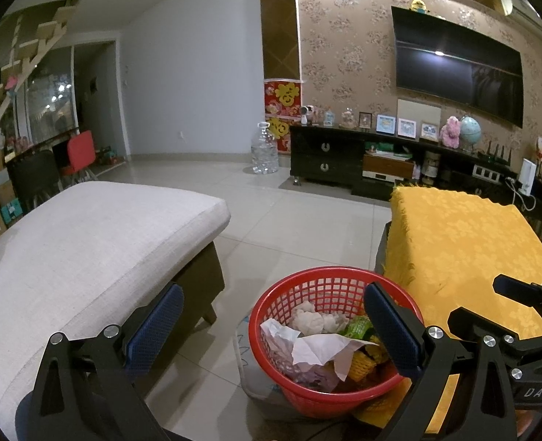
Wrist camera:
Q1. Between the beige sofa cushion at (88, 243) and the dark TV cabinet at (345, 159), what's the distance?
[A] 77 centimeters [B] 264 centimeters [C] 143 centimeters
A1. C

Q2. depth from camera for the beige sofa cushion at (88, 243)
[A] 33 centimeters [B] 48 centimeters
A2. A

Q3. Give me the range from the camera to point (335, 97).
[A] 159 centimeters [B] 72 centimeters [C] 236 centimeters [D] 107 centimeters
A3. A

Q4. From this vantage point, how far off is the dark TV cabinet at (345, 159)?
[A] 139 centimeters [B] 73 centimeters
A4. A

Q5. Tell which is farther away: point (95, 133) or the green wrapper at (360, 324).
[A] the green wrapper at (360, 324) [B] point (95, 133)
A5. B

